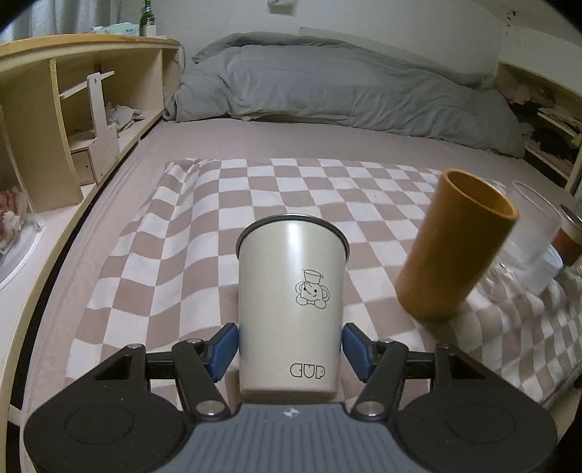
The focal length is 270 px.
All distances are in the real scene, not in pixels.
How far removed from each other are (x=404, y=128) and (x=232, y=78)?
717mm

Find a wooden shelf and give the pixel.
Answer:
[73,109]

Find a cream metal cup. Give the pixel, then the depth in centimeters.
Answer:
(291, 309), 13.1 centimeters

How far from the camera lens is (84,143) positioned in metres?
0.34

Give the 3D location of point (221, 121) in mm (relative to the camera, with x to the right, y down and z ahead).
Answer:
(-232, -486, 806)

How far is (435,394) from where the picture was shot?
6.0 cm

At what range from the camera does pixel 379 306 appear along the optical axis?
0.753 feet

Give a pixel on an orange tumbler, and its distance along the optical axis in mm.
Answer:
(455,243), 168 mm

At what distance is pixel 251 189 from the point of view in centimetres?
34.5

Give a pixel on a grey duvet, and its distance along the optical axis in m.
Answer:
[346, 83], 0.871 m

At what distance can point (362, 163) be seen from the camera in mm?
454

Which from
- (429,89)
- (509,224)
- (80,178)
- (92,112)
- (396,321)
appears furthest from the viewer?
(429,89)

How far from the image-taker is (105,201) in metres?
0.39

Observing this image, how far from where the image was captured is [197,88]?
730 millimetres

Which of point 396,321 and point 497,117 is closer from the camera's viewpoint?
point 396,321

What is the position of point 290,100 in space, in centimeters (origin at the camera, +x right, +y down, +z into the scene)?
(0.1, -58.0, 83.3)

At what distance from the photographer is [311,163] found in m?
0.43

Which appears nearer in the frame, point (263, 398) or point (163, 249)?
point (263, 398)

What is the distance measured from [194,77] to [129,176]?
21.07 inches

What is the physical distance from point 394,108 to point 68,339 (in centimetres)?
123.2

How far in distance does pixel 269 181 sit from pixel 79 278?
11.45 inches
